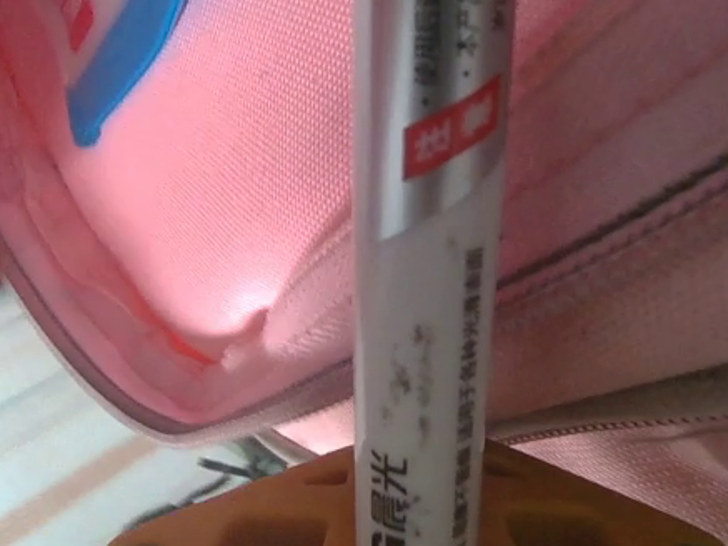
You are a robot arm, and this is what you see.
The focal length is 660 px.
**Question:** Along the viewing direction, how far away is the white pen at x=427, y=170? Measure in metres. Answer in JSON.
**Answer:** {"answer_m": 0.043}

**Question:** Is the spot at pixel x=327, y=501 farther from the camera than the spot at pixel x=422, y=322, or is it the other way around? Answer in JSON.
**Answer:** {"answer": "spot at pixel x=327, y=501"}

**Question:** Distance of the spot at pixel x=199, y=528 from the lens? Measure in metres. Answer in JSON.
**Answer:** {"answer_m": 0.069}

